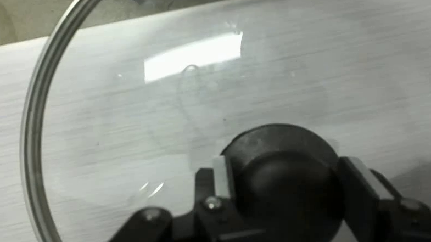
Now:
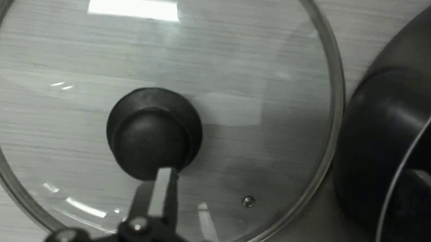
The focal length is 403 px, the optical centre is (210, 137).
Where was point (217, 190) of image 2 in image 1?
out of view
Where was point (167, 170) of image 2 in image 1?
on the gripper
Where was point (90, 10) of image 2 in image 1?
hidden
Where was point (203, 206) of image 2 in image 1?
out of view
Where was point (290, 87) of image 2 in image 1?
out of view
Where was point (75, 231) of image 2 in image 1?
on the gripper
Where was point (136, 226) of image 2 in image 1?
on the gripper
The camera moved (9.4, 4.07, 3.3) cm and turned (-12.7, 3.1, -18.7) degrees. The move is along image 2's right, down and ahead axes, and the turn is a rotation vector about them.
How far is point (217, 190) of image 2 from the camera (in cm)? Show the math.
Match in image 1: out of view, so can't triangulate
Estimated depth: about 30.5 cm
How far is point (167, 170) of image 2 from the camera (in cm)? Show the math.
Match in image 1: it moves with the camera, so can't triangulate
Estimated depth: about 15.0 cm
